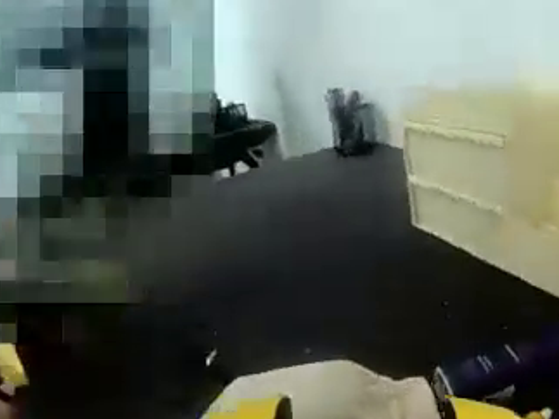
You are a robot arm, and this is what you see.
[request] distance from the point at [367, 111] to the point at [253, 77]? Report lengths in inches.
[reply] roughly 39 in
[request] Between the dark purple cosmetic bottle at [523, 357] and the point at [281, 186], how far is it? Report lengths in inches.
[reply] roughly 20 in
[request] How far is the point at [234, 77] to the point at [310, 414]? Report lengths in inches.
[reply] roughly 76 in
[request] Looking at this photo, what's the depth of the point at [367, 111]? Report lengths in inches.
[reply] roughly 28 in
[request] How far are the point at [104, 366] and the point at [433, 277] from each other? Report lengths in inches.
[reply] roughly 12 in
